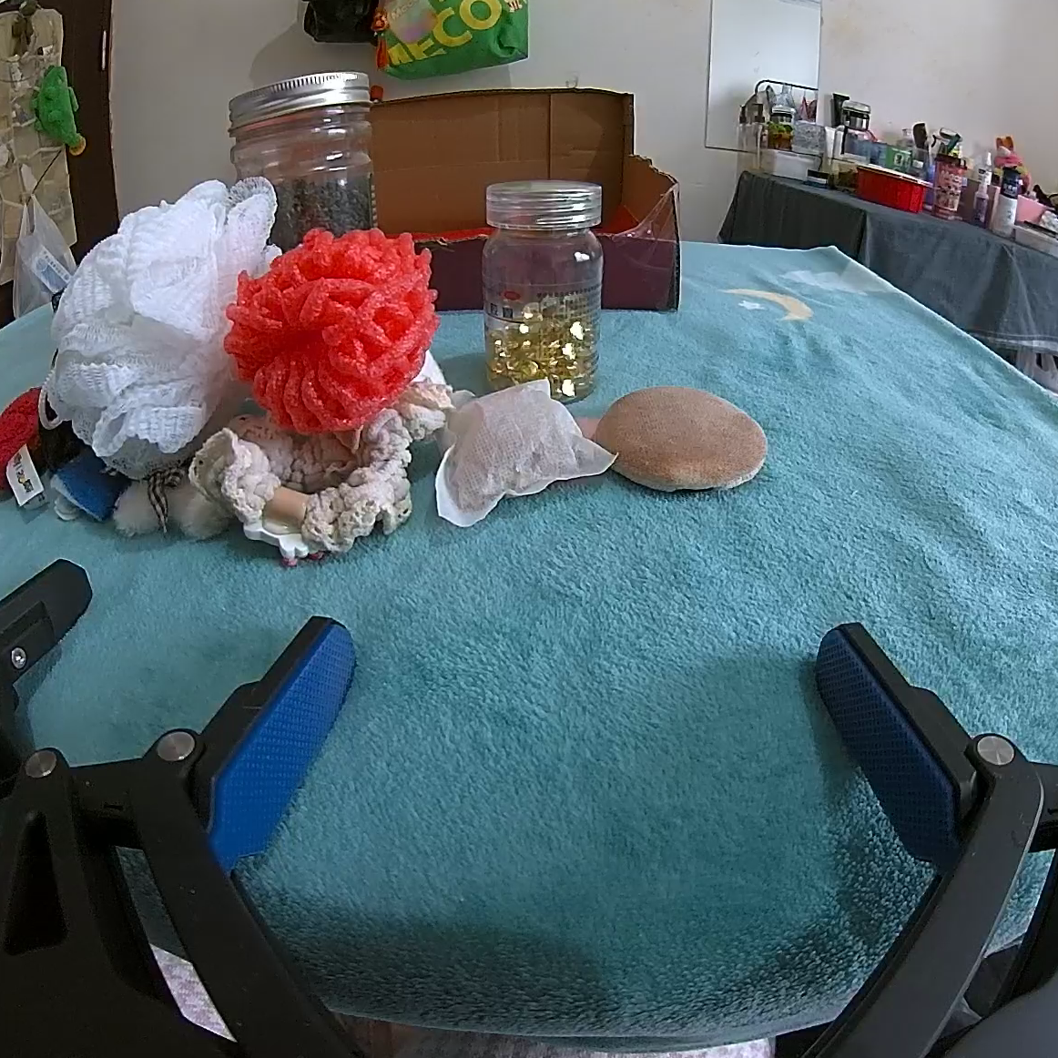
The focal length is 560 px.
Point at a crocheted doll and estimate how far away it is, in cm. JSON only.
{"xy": [313, 479], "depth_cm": 14.2}
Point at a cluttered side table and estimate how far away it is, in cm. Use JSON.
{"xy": [997, 251], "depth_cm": 70.4}
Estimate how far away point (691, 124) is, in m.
1.193
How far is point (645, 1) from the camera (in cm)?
100.9
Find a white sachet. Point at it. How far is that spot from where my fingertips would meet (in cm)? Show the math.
Where the fingertips would meet: at (587, 622), depth ≈ 12.9 cm
White sachet: at (511, 452), depth ≈ 15.3 cm
Forward = object depth − fingertip depth = 15.3 − 12.9 = 2.4 cm
Right of the fingertips ≈ -2.1 cm
Down from the fingertips ≈ -4.1 cm
Total distance = √(forward² + right² + down²) = √(2.4² + (-2.1)² + (-4.1)²) = 5.2 cm
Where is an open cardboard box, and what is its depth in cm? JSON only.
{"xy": [513, 159], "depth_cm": 47.4}
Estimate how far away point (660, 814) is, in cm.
8.1
